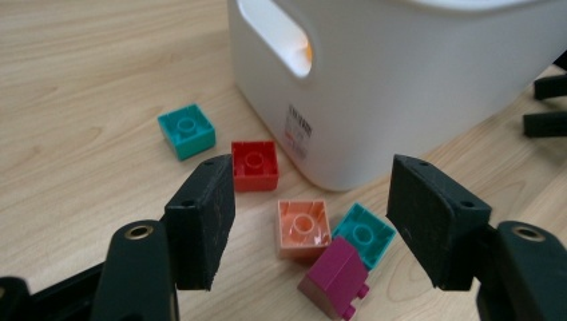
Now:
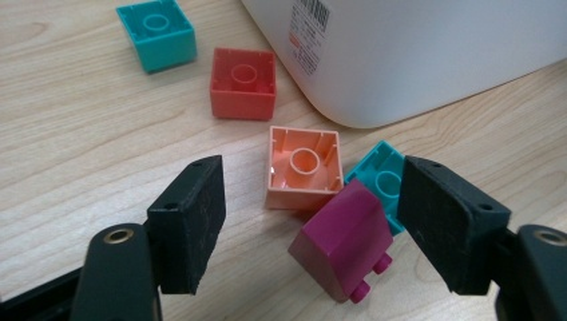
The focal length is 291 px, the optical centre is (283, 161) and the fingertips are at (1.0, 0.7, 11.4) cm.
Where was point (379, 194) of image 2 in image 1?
[356, 244]
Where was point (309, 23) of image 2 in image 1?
[299, 129]
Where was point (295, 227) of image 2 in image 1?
[300, 270]
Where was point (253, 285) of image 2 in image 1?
[275, 315]
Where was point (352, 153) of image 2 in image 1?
[335, 209]
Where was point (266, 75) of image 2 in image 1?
[270, 159]
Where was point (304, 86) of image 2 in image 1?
[298, 165]
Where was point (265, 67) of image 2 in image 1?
[269, 153]
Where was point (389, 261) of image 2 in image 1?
[367, 289]
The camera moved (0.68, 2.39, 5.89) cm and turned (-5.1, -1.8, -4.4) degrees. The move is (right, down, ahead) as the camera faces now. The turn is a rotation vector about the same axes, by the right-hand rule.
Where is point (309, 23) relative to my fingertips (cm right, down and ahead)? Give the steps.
In image 1: (299, 129)
Lens distortion: small
Without the rotation = (299, 129) rotated by (5.1, 1.8, 4.4) degrees = (312, 104)
Shift in y = 104 - 23 = 81 px
Pixels from centre = 104 - 161 = -57 px
Depth = (focal length * move down - pixels from centre * move ahead) / shift = (291 * 2.39 - (-57) * 5.89) / 81 = (695.49 - (-335.73)) / 81 = 1031.22 / 81 = 12.7 cm
Right of the camera = (x - centre x) * depth / focal length = (309 - 283) * 12.7 / 291 = 1.1 cm
Down from the camera = (y - centre y) * depth / focal length = (23 - 161) * 12.7 / 291 = -6.0 cm
From the fingertips = (right, down, depth) - fingertips = (1.1, -6.0, 12.7) - (1.0, 0.7, 11.4) = (0.1, -6.7, 1.3) cm
Is that point where the fingertips would close? no
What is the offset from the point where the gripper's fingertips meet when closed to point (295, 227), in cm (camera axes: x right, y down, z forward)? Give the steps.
In image 1: (300, 270)
Lens distortion: small
Without the rotation = (300, 270) rotated by (5.1, 1.8, 4.4) degrees = (301, 243)
Shift in y = 243 - 227 = 16 px
Pixels from centre = 243 - 161 = 82 px
Depth = (focal length * move down - pixels from centre * move ahead) / shift = (291 * 2.39 - 82 * 5.89) / 16 = (695.49 - 482.98) / 16 = 212.51 / 16 = 13.3 cm
Right of the camera = (x - centre x) * depth / focal length = (295 - 283) * 13.3 / 291 = 0.5 cm
Down from the camera = (y - centre y) * depth / focal length = (227 - 161) * 13.3 / 291 = 3.0 cm
From the fingertips = (right, down, depth) - fingertips = (0.5, 3.0, 13.3) - (1.0, 0.7, 11.4) = (-0.5, 2.3, 1.9) cm
Is that point where the fingertips would close? no
